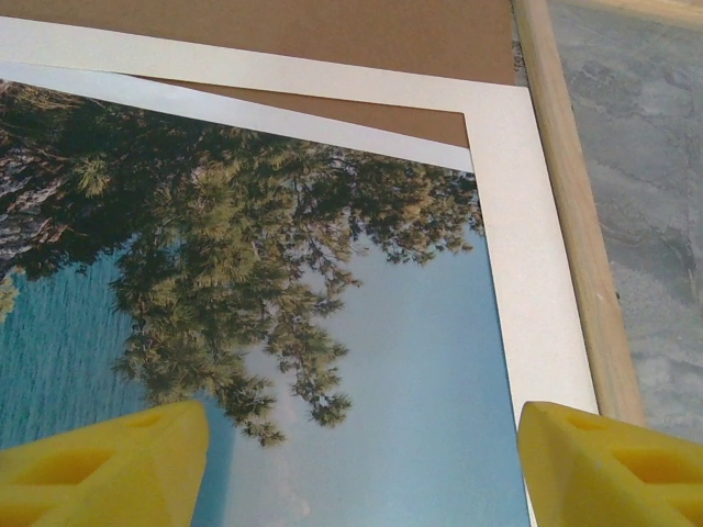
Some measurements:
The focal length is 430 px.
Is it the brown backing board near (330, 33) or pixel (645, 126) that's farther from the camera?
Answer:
pixel (645, 126)
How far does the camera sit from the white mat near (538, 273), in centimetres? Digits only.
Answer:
24
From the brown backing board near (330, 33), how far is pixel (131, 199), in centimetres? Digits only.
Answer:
15
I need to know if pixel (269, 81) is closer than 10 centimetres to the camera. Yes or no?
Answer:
no
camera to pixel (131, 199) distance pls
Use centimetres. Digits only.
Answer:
19
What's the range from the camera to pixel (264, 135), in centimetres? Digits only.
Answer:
22
